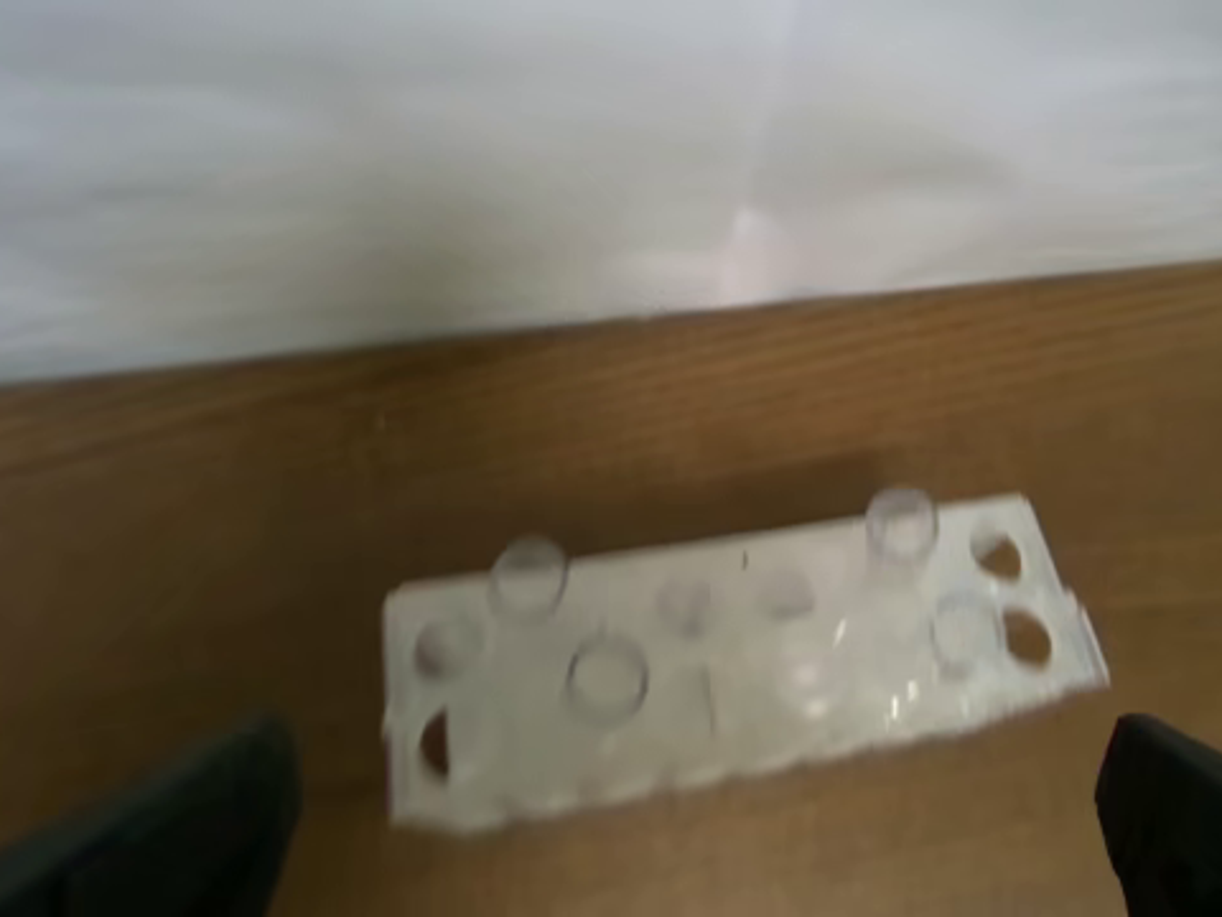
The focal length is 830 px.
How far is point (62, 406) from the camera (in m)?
0.321
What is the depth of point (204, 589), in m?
0.294
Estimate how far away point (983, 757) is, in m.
0.294
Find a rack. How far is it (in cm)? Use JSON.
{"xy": [759, 714], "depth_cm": 20.8}
